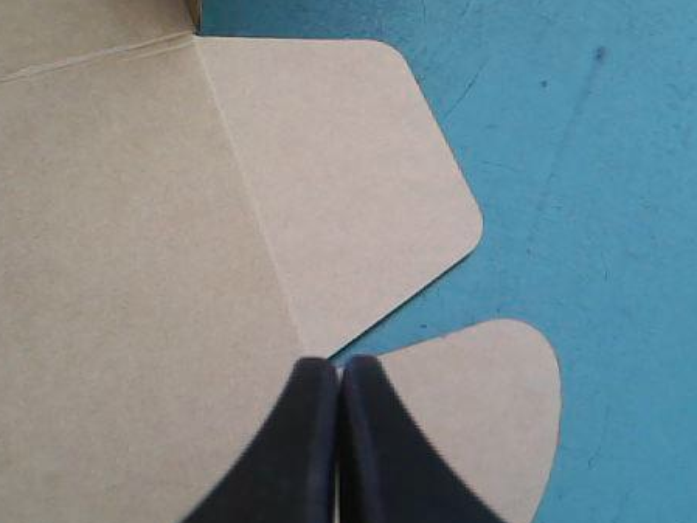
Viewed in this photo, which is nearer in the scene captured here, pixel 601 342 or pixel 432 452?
pixel 432 452

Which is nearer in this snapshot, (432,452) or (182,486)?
(432,452)

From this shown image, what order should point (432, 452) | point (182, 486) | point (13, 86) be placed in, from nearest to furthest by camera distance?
point (432, 452) < point (182, 486) < point (13, 86)

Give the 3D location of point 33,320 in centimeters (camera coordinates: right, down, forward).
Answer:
(-12.8, 2.4, 31.3)

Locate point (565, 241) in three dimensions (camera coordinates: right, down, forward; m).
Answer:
(0.100, -0.010, 0.359)

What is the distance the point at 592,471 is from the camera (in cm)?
32.2

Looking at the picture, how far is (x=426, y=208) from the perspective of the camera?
35.5cm

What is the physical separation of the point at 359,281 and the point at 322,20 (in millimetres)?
143

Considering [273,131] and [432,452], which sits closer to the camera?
[432,452]

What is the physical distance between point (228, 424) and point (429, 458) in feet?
0.752

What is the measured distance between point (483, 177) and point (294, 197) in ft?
0.300

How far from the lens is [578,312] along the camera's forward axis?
34.6 centimetres

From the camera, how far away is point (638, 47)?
1.328 feet

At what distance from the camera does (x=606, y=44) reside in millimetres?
403

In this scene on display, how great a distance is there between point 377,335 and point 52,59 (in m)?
0.202

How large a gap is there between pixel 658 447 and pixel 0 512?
25.9 cm

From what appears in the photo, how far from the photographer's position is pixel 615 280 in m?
0.354

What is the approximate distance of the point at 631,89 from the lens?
15.51 inches

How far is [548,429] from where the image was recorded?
32.6 centimetres

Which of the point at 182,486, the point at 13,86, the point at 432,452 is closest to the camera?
the point at 432,452

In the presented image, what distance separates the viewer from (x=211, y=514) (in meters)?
0.078

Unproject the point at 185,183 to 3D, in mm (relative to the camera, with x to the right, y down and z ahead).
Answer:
(-74, -35, 345)
